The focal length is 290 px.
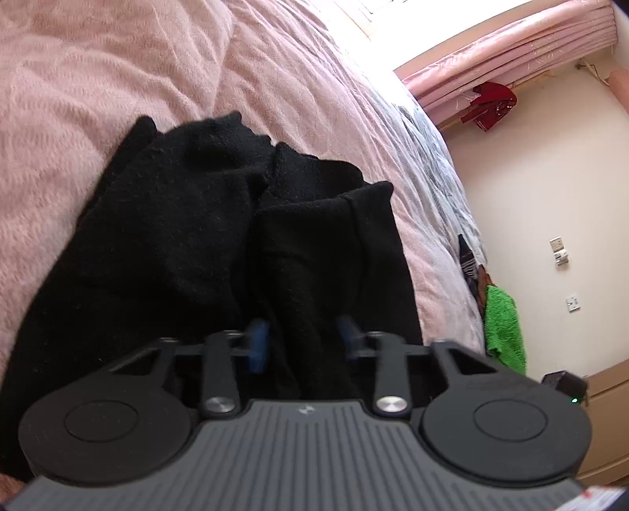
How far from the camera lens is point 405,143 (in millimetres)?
669

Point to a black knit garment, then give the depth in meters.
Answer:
(188,235), 0.138 meters

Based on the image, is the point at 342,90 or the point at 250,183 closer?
the point at 250,183

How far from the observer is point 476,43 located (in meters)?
1.341

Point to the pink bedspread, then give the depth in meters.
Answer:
[79, 98], 0.114 meters

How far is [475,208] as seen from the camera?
1.873 meters

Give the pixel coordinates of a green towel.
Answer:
[503,326]

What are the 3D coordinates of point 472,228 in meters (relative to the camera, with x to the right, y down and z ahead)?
(0.610, -0.074, 0.952)

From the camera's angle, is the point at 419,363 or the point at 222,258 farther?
the point at 222,258

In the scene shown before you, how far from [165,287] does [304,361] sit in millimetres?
78

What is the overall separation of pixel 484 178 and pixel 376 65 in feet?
4.799

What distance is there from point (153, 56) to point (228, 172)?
0.462 feet

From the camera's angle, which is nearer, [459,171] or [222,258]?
[222,258]

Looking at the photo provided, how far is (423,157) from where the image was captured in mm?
819

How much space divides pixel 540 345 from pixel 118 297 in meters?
2.059

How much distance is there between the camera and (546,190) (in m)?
1.483

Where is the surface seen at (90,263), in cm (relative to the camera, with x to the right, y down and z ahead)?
(-8.9, 0.6, 9.5)

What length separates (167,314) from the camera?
0.380 feet

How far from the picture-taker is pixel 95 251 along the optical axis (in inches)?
3.89

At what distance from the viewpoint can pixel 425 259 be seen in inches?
17.49
